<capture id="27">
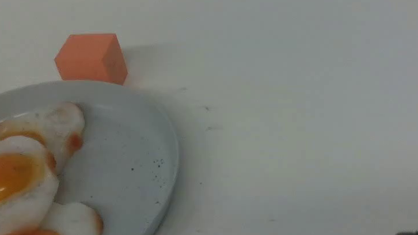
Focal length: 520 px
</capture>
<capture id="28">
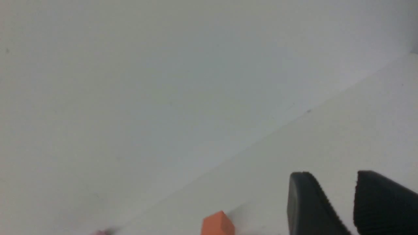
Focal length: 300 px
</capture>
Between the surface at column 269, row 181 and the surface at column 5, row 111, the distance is forty-nine centimetres.
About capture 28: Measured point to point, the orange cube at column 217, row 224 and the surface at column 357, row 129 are twenty-six centimetres apart.
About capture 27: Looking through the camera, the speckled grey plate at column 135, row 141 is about thirty-five centimetres away.
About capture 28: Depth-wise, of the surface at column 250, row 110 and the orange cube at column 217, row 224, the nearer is the orange cube at column 217, row 224.
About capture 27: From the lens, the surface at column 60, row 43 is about forty-seven centimetres away.
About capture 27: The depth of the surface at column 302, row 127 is thirty-four centimetres.
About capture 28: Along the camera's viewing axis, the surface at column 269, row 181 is forty-nine centimetres out.
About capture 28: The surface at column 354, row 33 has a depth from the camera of fifty-two centimetres.
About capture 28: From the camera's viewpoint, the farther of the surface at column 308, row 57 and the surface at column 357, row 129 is the surface at column 308, row 57.
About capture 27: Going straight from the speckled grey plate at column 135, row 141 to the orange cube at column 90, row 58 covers seven centimetres.
